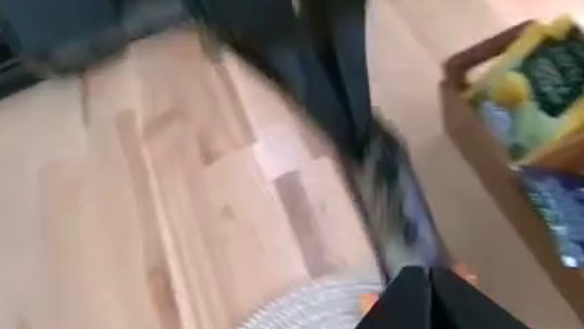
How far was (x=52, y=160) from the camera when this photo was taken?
48.6cm

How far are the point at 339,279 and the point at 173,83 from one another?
0.251 metres

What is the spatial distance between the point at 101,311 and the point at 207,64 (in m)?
0.225

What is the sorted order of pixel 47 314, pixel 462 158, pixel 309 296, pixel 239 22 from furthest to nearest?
pixel 47 314
pixel 462 158
pixel 309 296
pixel 239 22

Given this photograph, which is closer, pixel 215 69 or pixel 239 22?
pixel 239 22

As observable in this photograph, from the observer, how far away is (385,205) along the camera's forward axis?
0.669ft

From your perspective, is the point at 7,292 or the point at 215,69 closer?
the point at 7,292

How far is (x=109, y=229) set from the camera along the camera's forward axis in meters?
0.424

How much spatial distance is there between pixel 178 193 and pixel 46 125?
166mm

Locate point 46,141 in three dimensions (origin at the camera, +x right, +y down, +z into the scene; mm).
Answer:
(-205, -18, 501)

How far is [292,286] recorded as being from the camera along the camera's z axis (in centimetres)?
35.0

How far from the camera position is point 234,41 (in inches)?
8.02

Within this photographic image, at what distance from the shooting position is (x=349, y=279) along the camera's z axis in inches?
13.19

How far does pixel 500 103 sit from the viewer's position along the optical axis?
325 mm

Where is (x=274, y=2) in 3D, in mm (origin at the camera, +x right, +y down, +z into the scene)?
(-5, -55, 193)

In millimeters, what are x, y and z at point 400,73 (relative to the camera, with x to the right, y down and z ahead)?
(87, -72, 429)

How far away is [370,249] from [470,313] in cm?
27.4

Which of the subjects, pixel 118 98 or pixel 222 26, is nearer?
pixel 222 26

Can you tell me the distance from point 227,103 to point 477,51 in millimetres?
215

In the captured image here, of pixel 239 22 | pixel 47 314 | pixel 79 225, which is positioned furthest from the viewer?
pixel 79 225

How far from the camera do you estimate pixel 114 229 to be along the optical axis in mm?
423

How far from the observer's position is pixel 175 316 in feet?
1.197

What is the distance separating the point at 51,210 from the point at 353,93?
1.069ft
